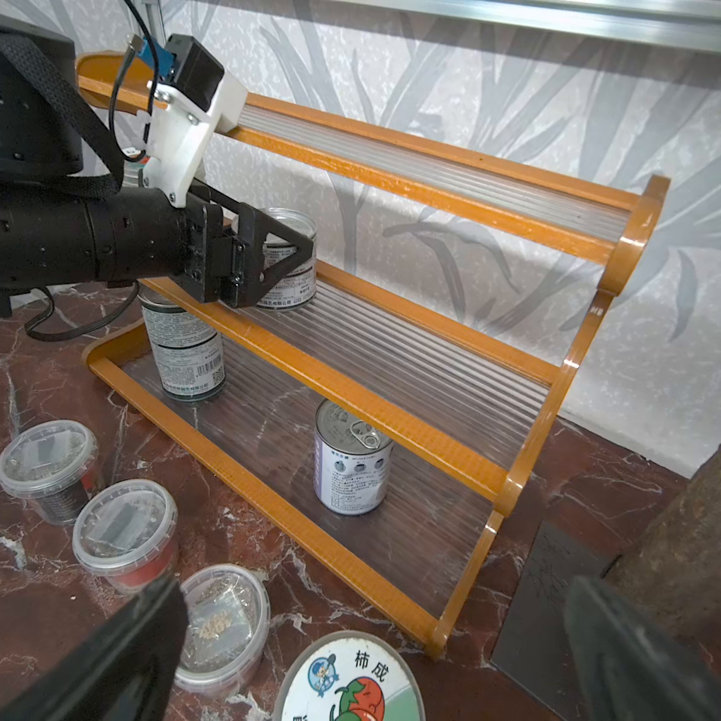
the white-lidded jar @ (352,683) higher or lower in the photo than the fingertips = lower
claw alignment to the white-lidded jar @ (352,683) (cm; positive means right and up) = (-1.4, -17.1)
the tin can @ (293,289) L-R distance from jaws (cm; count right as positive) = -7.8
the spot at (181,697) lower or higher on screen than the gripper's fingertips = lower
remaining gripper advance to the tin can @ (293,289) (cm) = 30.0
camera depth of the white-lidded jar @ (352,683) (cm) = 23.3
